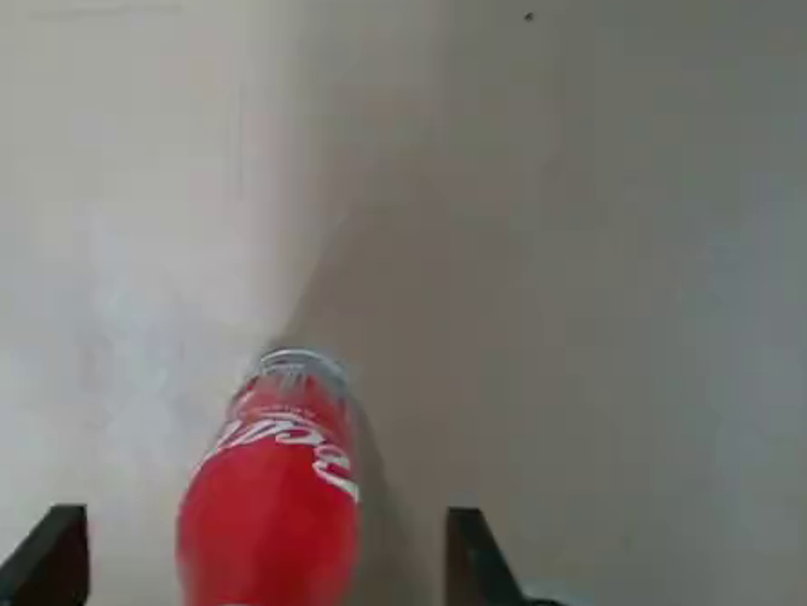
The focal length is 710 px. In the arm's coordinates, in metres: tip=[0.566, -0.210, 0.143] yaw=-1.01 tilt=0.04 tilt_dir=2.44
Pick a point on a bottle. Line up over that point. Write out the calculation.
Bottle: pixel (265, 532)
Where the gripper would land: (275, 506)
Offset right in the image ≈ -0.002 m
Offset up in the image ≈ -0.003 m
Image right, in the arm's axes = (cos(yaw), sin(yaw)) = (cos(-1.01), sin(-1.01)) = (0.532, -0.847)
Image up, in the arm's axes = (-sin(yaw), cos(yaw)) = (0.847, 0.532)
Move = offset right × image right + offset up × image up = -0.002 × (0.532, -0.847) + (-0.003) × (0.847, 0.532) = (-0.004, 0.000) m
Goal = tip + move = (0.566, -0.210) + (-0.004, 0.000) = (0.562, -0.210) m
Length of the move = √((-0.004)² + 0.000²) = 0.004 m
Lined up to begin with (within 0.02 m)? 0.004 < 0.02, so yes
